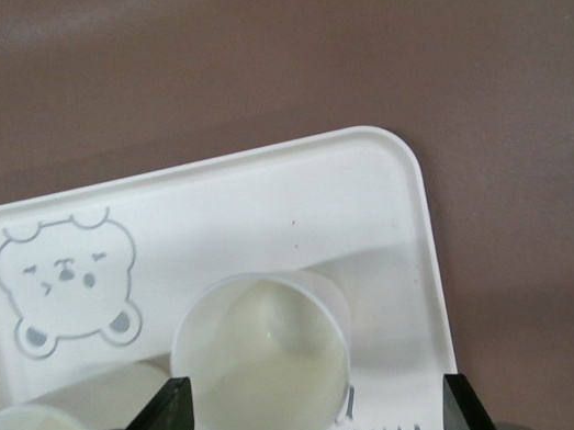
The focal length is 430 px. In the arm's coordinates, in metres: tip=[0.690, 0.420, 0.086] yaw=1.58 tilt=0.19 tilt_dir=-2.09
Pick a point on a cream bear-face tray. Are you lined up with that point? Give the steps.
Cream bear-face tray: pixel (103, 266)
Going straight down, the gripper lands at: (351, 327)
Offset right in the image ≈ -0.162 m
Offset up in the image ≈ 0.035 m
Image right, in the arm's axes = (cos(yaw), sin(yaw)) = (cos(1.58), sin(1.58)) = (-0.009, 1.000)
Image up, in the arm's axes = (-sin(yaw), cos(yaw)) = (-1.000, -0.009)
Move = offset right * image right + offset up * image up = -0.162 * (-0.009, 1.000) + 0.035 * (-1.000, -0.009) = (-0.034, -0.162) m
Target = tip + move = (0.690, 0.420) + (-0.034, -0.162) = (0.656, 0.258) m
Length of the move = sqrt((-0.034)^2 + (-0.162)^2) = 0.166 m
Lined up (within 0.02 m)? 0.166 >= 0.02, so no
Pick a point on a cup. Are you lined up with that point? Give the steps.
Cup: pixel (261, 342)
Going straight down, the gripper lands at: (351, 327)
Offset right in the image ≈ -0.052 m
Offset up in the image ≈ -0.009 m
Image right, in the arm's axes = (cos(yaw), sin(yaw)) = (cos(1.58), sin(1.58)) = (-0.009, 1.000)
Image up, in the arm's axes = (-sin(yaw), cos(yaw)) = (-1.000, -0.009)
Move = offset right * image right + offset up * image up = -0.052 * (-0.009, 1.000) + (-0.009) * (-1.000, -0.009) = (0.009, -0.052) m
Target = tip + move = (0.690, 0.420) + (0.009, -0.052) = (0.699, 0.368) m
Length of the move = sqrt(0.009^2 + (-0.052)^2) = 0.053 m
Lined up (within 0.02 m)? 0.053 >= 0.02, so no
